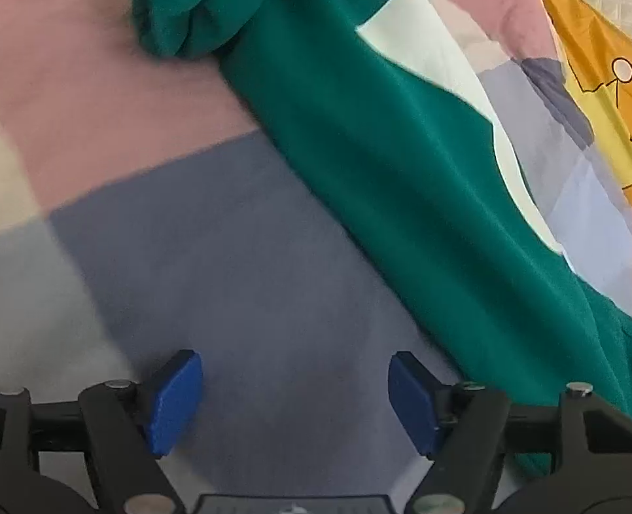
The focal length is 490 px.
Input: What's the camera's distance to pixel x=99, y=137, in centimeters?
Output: 18.6 centimeters
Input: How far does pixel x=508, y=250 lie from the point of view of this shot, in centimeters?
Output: 23.1 centimeters
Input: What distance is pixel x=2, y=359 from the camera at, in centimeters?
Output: 12.4 centimeters
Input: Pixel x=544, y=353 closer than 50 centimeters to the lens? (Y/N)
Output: Y
